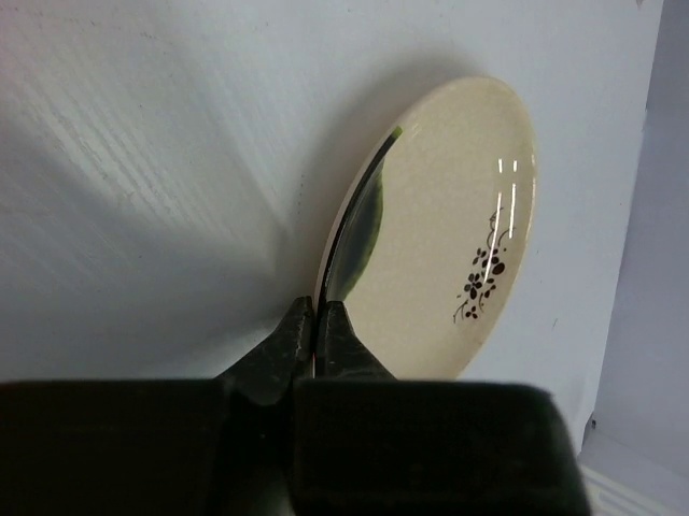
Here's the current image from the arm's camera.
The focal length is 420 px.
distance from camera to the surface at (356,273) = 16.4 cm.
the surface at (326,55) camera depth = 12.7 cm.
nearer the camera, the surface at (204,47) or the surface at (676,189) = The surface at (204,47).
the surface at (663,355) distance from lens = 62.7 cm.
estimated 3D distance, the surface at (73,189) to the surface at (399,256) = 12.1 cm.
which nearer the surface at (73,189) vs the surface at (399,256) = The surface at (73,189).
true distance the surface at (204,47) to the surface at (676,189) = 54.0 cm.
